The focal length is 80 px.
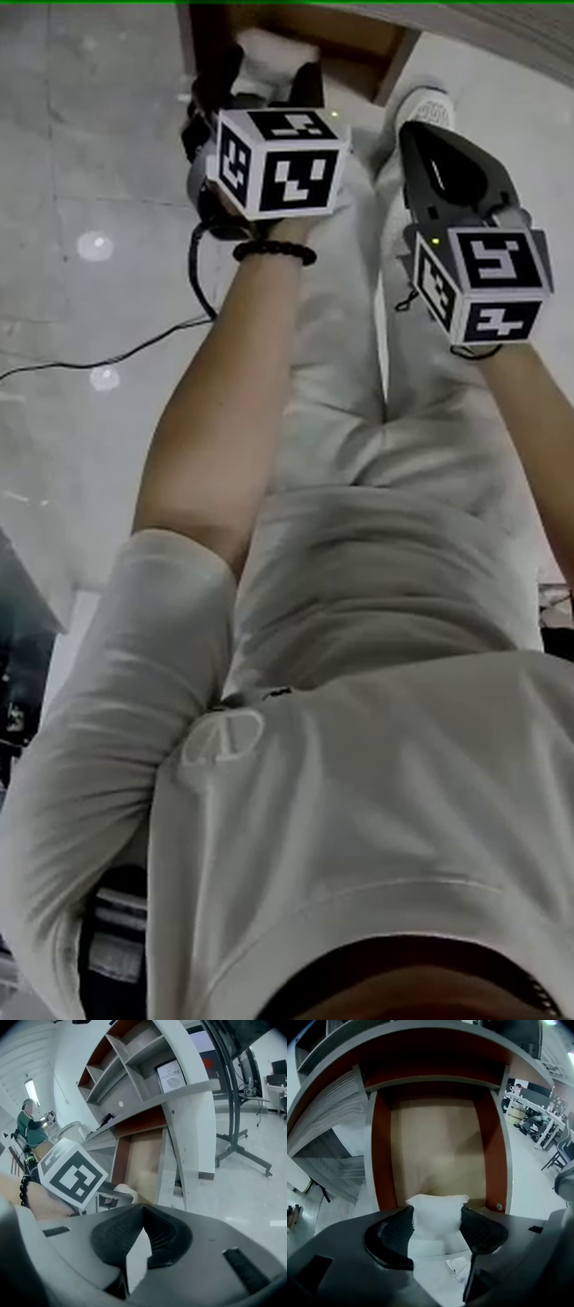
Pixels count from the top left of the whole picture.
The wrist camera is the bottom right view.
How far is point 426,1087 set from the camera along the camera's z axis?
13.1 centimetres

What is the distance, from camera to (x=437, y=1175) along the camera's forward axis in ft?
0.485

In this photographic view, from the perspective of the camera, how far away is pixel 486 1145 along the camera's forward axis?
0.136 meters

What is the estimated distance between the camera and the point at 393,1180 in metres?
0.146

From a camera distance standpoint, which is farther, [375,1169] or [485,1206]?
[485,1206]

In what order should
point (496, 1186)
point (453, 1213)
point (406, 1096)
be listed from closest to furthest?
point (453, 1213) < point (496, 1186) < point (406, 1096)

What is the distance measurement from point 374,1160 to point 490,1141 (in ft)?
0.590

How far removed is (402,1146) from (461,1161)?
4.40 inches

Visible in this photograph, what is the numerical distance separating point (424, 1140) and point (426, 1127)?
0.95 inches

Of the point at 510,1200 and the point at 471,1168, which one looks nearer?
the point at 510,1200

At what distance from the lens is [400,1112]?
0.484ft

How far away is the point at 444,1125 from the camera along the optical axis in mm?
148

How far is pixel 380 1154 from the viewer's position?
11.3 cm

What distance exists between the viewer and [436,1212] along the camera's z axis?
3.40 inches

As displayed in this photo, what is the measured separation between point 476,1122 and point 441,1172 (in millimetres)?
125

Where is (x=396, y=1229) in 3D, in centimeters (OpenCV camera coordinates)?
(-2.9, 5.6, 5.9)

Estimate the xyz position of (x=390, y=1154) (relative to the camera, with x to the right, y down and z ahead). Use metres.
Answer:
(-0.072, -0.016, 0.145)
